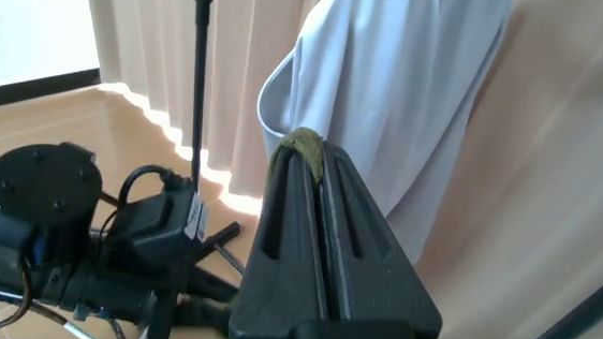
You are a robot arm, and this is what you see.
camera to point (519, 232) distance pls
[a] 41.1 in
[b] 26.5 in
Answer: [b]
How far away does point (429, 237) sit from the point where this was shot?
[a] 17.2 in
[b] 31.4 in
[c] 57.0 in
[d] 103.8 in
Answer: [b]
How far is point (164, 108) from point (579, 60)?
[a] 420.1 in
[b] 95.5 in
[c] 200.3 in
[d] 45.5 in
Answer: [d]
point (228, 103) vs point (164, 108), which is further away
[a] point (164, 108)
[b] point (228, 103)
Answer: [a]
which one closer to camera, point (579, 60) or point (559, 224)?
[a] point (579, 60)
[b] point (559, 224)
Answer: [a]
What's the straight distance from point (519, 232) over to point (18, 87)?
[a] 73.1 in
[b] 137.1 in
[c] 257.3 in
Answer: [a]
